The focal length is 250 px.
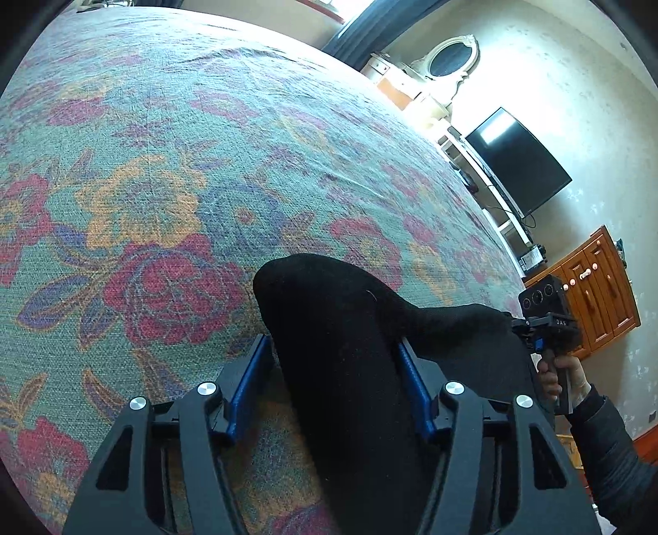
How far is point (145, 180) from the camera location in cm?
11.6

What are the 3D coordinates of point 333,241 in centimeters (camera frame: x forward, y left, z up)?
(18.8, -0.2, 2.6)

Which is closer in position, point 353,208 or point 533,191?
point 353,208

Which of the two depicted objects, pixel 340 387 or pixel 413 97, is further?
pixel 413 97

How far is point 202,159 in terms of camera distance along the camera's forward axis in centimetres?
15.2

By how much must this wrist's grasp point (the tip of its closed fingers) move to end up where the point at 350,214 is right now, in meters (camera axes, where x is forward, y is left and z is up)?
(0.090, -0.018, 0.090)

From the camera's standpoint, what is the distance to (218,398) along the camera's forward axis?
0.067 meters

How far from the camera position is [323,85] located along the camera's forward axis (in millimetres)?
461

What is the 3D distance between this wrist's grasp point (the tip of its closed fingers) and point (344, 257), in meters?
0.075

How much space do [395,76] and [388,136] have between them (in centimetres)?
213.9

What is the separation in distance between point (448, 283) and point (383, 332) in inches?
7.50

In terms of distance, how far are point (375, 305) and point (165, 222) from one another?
0.120 m

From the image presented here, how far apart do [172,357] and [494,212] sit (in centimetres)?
190.7

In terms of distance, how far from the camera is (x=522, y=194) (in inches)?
50.16

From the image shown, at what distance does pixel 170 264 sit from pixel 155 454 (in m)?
0.089

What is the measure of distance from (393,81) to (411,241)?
2438 millimetres

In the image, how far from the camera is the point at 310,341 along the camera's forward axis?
0.104 metres

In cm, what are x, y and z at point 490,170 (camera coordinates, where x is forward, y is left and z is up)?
(145.9, -117.8, 78.0)

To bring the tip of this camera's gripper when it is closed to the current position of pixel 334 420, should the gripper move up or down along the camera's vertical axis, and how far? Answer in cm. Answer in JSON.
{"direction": "down", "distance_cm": 2.6}

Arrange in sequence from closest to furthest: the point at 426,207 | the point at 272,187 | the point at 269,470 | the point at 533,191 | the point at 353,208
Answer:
1. the point at 269,470
2. the point at 272,187
3. the point at 353,208
4. the point at 426,207
5. the point at 533,191

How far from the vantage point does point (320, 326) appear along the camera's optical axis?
0.340 feet

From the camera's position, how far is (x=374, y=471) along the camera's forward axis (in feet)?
0.258

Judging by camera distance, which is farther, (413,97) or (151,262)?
(413,97)

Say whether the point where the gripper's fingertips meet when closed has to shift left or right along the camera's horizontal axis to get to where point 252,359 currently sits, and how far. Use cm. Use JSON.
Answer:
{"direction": "left", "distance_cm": 3.0}

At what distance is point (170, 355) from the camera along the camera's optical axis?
8.7cm

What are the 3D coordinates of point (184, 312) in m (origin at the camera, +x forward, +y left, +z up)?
(0.101, 0.067, -0.017)

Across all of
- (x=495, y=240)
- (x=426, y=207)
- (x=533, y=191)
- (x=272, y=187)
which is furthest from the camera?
(x=533, y=191)
